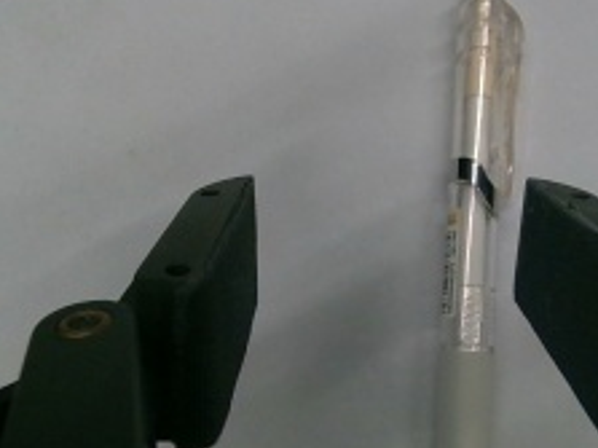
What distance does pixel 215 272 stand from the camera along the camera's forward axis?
0.081 meters

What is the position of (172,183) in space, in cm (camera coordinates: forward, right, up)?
(15.0, -3.1, 1.0)

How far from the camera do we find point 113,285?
147mm

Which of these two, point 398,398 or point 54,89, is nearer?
point 398,398

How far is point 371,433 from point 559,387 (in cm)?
4.4

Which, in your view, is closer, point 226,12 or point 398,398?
point 398,398

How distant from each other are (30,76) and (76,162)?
2.9 centimetres

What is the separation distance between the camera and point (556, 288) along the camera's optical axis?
92 millimetres

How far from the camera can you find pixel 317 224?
0.470 ft

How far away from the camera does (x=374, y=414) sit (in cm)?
13.2

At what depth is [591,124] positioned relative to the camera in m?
0.139

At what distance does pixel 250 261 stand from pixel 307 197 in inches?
1.76

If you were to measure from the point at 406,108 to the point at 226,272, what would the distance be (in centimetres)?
8.0

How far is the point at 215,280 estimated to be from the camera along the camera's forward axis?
81mm

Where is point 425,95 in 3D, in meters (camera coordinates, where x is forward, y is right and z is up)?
(0.146, 0.032, 0.033)

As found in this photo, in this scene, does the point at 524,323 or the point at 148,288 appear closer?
the point at 148,288

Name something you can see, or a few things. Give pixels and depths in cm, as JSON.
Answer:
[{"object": "pen", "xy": [470, 258], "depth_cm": 13.4}]

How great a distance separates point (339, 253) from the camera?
0.141 meters
